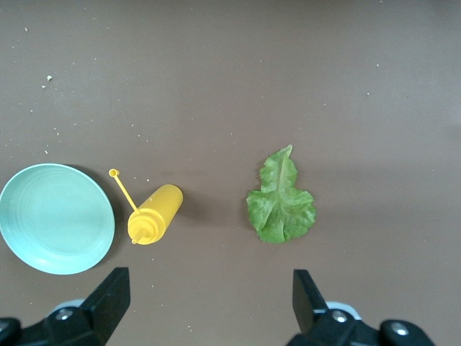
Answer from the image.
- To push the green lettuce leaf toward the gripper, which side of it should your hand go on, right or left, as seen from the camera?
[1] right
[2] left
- 1
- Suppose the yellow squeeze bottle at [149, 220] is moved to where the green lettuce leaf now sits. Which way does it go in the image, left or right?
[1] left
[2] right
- 2
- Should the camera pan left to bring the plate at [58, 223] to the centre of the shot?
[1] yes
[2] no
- 1
